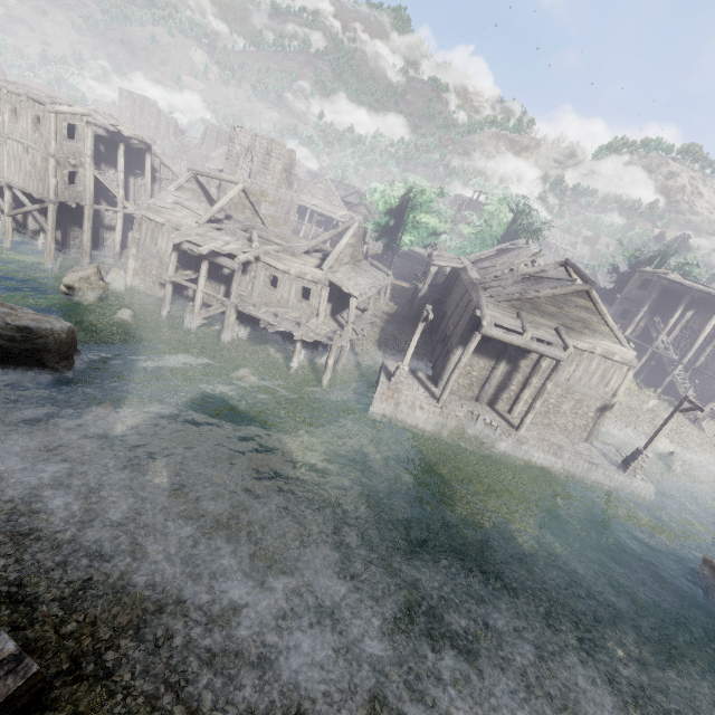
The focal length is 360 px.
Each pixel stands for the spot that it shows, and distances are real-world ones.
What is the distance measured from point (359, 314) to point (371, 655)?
68.6 feet

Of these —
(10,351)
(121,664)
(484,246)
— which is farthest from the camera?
(484,246)

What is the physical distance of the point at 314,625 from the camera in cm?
911

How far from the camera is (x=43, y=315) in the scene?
13891 millimetres

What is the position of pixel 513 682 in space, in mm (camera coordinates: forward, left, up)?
(9234, -4026, -8383)

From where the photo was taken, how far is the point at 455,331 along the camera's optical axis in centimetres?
2247

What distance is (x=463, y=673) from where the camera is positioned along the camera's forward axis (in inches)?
358

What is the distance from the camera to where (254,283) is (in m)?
23.4

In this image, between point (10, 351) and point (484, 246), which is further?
point (484, 246)

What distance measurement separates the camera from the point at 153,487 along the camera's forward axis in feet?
37.7

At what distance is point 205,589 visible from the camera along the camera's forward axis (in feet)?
29.7

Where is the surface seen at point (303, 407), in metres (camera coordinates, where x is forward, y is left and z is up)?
(18.53, 2.81, -2.58)

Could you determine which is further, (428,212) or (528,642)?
(428,212)

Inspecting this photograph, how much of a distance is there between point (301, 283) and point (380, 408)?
930 cm

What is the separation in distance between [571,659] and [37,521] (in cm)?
1517

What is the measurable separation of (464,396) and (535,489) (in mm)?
6397

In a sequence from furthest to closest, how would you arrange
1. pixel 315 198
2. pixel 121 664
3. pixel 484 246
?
1. pixel 315 198
2. pixel 484 246
3. pixel 121 664

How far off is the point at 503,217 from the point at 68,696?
41472mm

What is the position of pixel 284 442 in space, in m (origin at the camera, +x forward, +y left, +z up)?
(15.52, 3.18, -3.71)

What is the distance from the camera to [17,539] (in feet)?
28.3

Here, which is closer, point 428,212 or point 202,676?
point 202,676

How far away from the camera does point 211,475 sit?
12555 millimetres

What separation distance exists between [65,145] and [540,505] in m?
35.2
